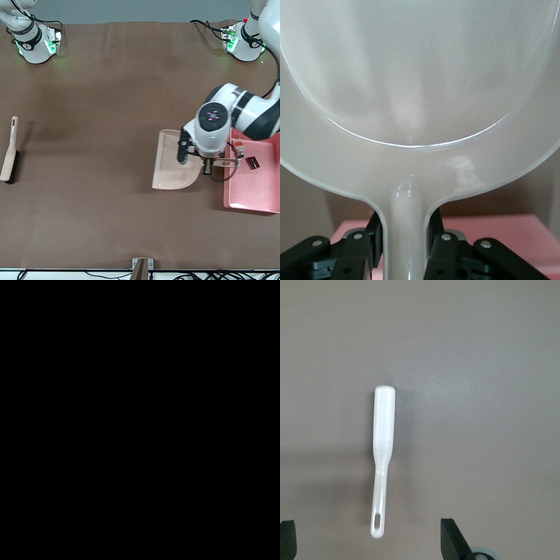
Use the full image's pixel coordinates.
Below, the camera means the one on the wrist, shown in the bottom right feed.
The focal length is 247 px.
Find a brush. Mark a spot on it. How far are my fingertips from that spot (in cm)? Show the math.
Where the fingertips would meet: pixel (368, 523), depth ≈ 16.4 cm
Brush: pixel (382, 461), depth ≈ 46.9 cm
Ahead = object depth - fingertip depth = 46.9 - 16.4 = 30.5 cm
Right of the fingertips ≈ 0.6 cm
Down from the fingertips ≈ -0.7 cm
Straight-line distance = √(ahead² + right² + down²) = √(30.5² + 0.6² + (-0.7)²) = 30.5 cm
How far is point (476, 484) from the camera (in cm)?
50.7
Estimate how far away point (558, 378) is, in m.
0.48
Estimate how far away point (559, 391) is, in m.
0.48
